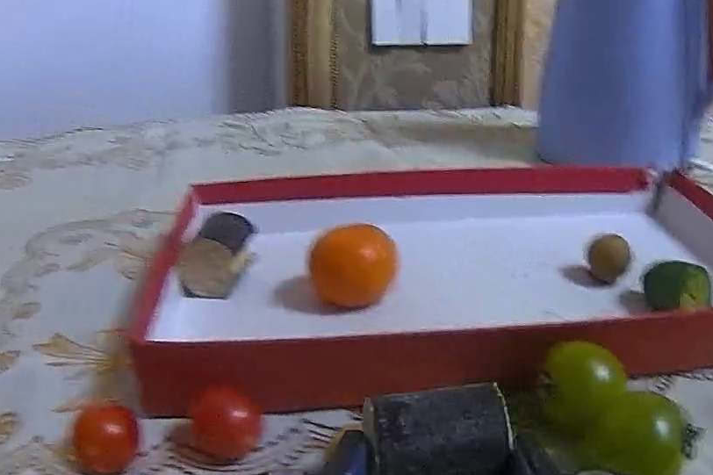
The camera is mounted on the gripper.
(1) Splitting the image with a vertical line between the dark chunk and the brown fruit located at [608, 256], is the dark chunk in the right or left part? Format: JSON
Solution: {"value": "left"}
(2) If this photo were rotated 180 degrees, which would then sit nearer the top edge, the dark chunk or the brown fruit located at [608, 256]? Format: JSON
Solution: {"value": "the dark chunk"}
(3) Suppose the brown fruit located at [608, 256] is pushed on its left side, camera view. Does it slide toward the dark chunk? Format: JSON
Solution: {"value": "no"}
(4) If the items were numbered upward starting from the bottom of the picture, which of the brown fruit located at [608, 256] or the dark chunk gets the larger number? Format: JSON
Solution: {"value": "the brown fruit"}
